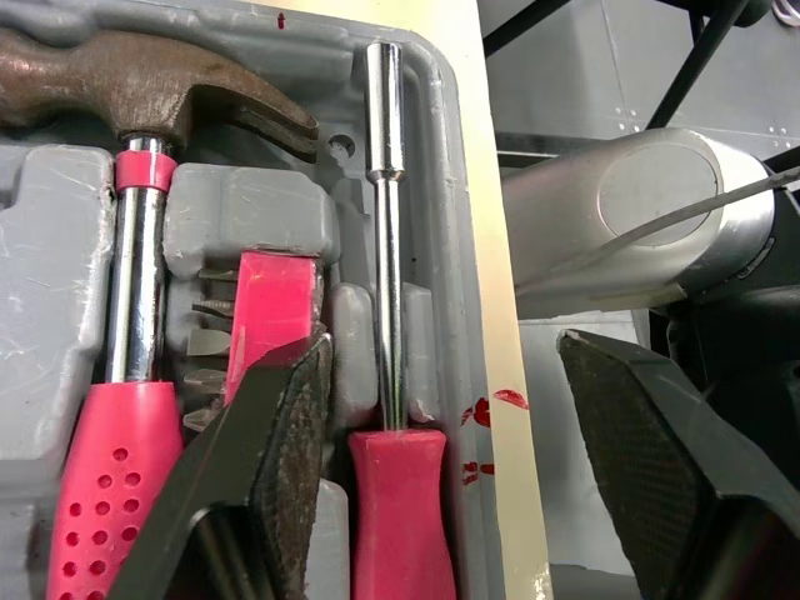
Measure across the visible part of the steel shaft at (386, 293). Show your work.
Physical span ≈ 9.2 cm
Opposite edges: (383, 43), (389, 429)
Span in pixels = √((389 - 383)² + (429 - 43)²) = 386 px
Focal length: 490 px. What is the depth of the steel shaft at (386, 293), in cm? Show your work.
Distance from the camera = focal length × physical span / span in pixels = 490 × 9.2 / 386 = 11.7 cm
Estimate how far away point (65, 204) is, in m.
0.097
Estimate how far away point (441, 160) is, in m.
0.118
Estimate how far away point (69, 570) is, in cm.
8.5
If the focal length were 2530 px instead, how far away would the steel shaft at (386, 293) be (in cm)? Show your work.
Distance from the camera = focal length × physical span / span in pixels = 2530 × 9.2 / 386 = 60.3 cm
